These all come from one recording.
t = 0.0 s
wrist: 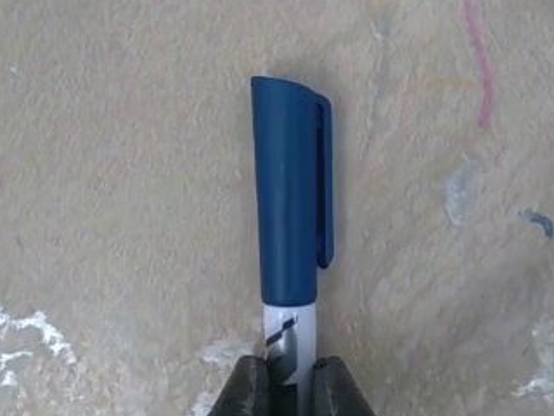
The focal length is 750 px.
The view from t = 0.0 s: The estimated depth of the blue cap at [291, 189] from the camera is 13.8 cm.
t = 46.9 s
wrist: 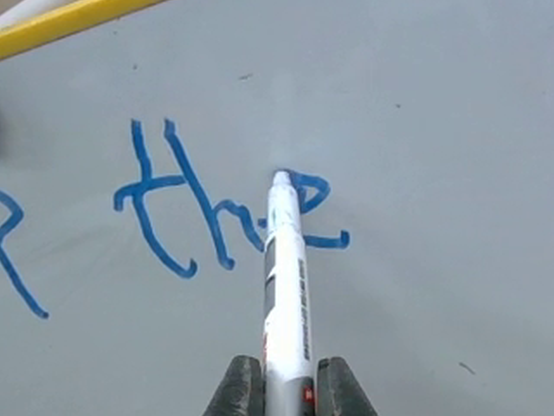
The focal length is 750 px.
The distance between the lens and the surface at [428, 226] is 21.7 cm.
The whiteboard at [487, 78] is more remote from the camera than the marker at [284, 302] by 3.4 cm.
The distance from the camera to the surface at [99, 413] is 25.4 cm.
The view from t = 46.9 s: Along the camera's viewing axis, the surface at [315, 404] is 13.1 cm out.
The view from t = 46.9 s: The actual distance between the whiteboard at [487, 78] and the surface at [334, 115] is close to 4.0 cm.
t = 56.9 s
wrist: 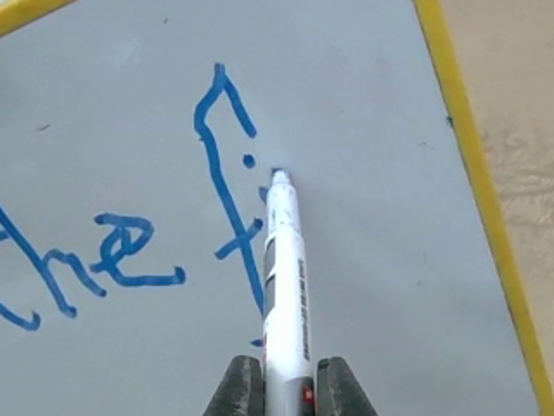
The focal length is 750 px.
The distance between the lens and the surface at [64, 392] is 23.0 cm.
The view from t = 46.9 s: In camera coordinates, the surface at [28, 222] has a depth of 21.7 cm.
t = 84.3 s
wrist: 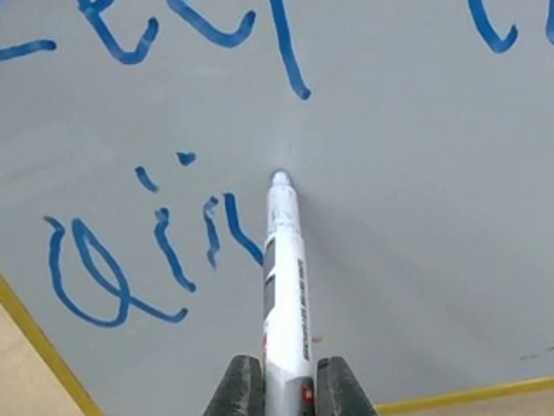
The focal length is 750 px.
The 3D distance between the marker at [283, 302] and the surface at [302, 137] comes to 5.6 cm.
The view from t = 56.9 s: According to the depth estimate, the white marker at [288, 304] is 15.8 cm from the camera.
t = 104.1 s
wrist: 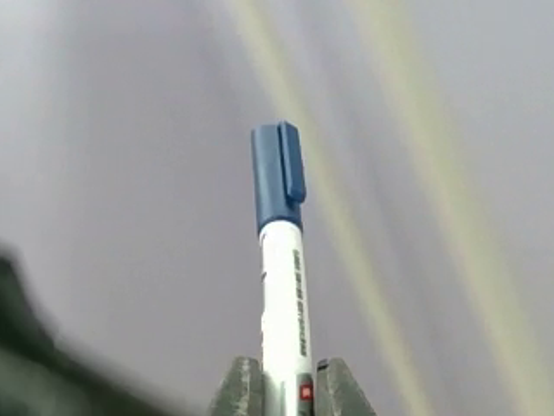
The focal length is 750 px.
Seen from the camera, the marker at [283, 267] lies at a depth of 16.5 cm.
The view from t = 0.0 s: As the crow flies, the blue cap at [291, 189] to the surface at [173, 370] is 4.5 cm.
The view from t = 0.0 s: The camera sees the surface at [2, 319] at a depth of 15.4 cm.
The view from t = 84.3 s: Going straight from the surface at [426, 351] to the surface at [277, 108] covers 9.7 cm.
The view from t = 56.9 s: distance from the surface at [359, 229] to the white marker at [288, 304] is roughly 5.6 cm
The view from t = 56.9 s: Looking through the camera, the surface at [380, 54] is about 18.8 cm away.
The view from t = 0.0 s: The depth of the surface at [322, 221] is 14.4 cm.
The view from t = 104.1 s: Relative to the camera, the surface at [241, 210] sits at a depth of 94.2 cm.
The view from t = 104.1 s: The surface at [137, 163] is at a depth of 86.9 cm.
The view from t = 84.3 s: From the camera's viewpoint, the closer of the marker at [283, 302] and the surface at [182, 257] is the marker at [283, 302].
